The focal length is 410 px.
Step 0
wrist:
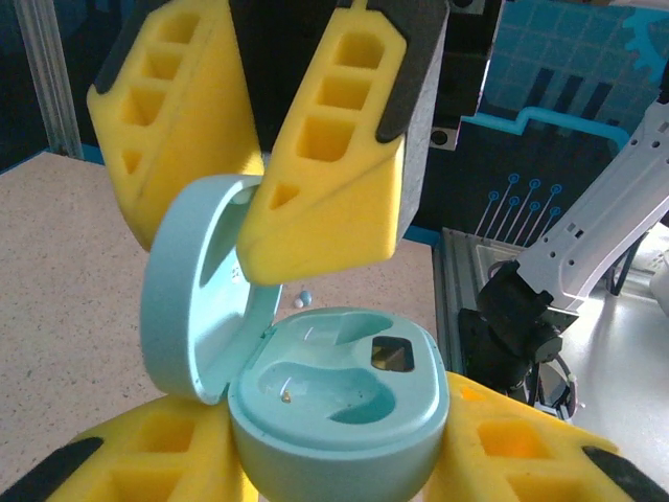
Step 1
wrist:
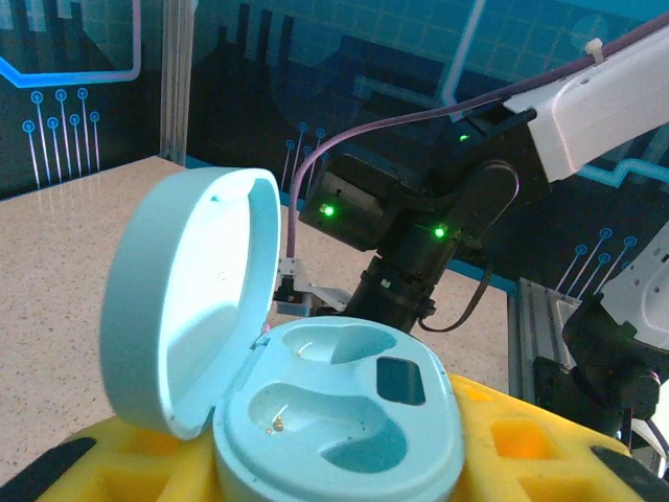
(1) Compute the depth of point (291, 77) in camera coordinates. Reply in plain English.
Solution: The estimated depth of point (291, 77) from the camera is 0.717 m.
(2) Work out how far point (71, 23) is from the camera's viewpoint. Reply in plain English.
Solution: The distance from the camera to point (71, 23) is 0.581 m.
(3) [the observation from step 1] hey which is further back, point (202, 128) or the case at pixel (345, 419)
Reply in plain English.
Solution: In terms of distance to the camera, between point (202, 128) and the case at pixel (345, 419) the larger belongs to point (202, 128).
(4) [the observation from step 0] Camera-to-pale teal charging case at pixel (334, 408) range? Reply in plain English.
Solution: Along the camera's viewing axis, the pale teal charging case at pixel (334, 408) is 0.066 m out.
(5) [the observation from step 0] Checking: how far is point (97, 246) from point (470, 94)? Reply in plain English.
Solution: The distance of point (97, 246) from point (470, 94) is about 0.563 m.
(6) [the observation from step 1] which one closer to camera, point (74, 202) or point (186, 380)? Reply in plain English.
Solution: Of point (74, 202) and point (186, 380), the camera is closer to point (186, 380).
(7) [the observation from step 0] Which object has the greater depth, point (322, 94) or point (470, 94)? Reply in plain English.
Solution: Of the pair point (322, 94) and point (470, 94), the one farther out is point (470, 94).
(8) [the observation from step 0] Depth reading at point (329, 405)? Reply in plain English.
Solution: Point (329, 405) lies at roughly 0.067 m from the camera.
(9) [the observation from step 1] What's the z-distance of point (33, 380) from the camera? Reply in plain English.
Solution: From the lens, point (33, 380) is about 0.345 m away.
